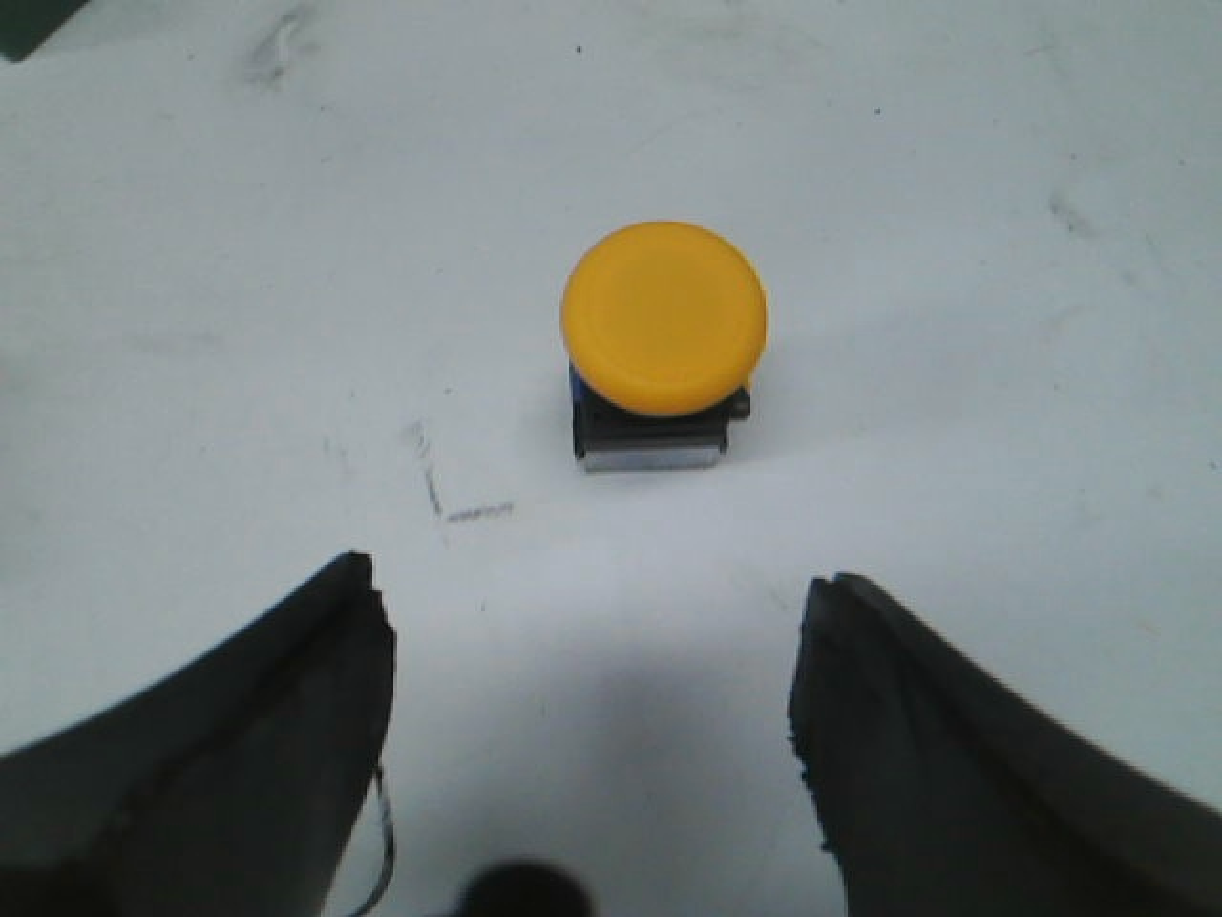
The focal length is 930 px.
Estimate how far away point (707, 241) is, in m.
0.171
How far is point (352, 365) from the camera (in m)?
0.241
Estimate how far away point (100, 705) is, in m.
0.218
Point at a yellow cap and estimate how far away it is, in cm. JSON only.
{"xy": [663, 314], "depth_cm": 16.8}
